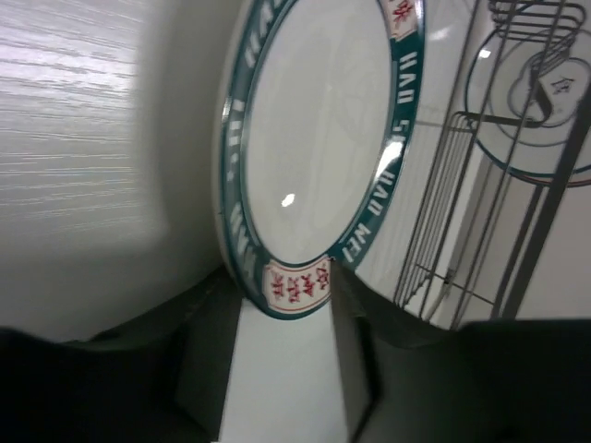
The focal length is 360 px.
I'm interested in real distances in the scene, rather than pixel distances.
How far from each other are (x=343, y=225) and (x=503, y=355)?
0.618 ft

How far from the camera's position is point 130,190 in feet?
0.325

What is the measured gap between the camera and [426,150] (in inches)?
13.56

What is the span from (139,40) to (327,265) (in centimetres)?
15.0

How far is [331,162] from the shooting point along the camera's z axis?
18.6 centimetres

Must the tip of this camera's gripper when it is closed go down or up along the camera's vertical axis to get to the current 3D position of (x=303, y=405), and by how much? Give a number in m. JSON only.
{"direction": "down", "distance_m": 0.124}

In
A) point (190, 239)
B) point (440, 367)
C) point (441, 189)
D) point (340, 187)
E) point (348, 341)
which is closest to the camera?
point (440, 367)

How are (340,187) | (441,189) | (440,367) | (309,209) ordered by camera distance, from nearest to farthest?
(440,367) < (309,209) < (340,187) < (441,189)

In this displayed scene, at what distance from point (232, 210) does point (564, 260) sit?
101.4cm

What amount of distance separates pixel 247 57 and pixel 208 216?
54 millimetres

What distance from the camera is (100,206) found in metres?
0.093

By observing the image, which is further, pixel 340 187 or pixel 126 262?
pixel 340 187

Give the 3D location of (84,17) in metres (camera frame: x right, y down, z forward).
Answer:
(-0.046, -0.044, 0.077)

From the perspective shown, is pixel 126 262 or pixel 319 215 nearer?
pixel 126 262

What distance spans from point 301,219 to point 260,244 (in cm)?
3.5

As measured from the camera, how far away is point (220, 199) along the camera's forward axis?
103mm

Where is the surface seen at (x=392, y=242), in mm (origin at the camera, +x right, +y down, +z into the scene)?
(90, 19, 347)

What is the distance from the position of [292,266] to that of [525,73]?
37.1 cm

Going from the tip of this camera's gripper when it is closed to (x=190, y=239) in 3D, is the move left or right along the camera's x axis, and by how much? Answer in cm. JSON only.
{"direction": "left", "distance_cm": 3.0}

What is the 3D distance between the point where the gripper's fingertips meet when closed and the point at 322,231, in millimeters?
56

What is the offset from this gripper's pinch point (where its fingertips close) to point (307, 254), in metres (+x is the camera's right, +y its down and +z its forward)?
(0.012, -0.001, 0.044)

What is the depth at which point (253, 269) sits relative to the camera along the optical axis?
0.449 ft

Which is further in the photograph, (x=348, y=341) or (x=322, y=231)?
(x=322, y=231)

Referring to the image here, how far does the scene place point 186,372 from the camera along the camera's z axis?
74mm

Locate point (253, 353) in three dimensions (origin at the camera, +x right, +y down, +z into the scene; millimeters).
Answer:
(-23, 68, 186)

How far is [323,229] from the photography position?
200 millimetres

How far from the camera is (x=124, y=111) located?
0.298ft
